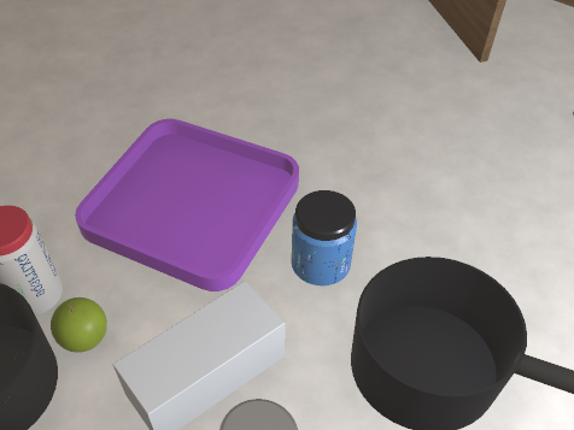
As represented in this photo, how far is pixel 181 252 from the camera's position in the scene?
33.21 inches

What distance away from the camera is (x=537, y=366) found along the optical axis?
636 mm

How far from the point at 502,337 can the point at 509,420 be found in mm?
90

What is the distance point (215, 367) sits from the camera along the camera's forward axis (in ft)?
2.13

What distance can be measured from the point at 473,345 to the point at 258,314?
0.26 m

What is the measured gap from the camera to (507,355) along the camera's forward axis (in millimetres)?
705

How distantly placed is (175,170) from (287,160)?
0.552 ft

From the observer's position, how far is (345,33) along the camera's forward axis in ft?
3.88

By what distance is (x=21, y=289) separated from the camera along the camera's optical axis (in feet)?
2.38

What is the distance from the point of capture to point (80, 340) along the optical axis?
2.311 ft

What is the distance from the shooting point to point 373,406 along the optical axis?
70.2 centimetres

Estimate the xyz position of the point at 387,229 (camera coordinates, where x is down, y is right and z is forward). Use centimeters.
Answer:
(2.1, 13.4, 87.8)

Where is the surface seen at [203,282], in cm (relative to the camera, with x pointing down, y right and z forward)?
(8.6, -10.7, 79.5)

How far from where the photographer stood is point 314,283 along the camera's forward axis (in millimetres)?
806

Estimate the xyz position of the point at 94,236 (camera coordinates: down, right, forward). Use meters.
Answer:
(0.029, -0.261, 0.838)
